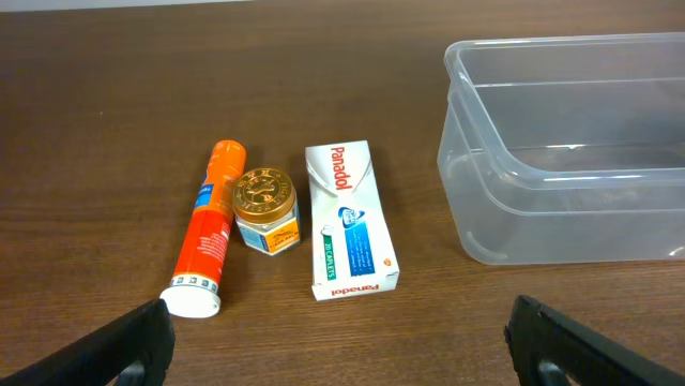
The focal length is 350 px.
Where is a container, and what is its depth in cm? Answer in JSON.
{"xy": [562, 153], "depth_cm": 31.0}
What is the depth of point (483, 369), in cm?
20.0
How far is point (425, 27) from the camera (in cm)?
47.5
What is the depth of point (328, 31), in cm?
47.2
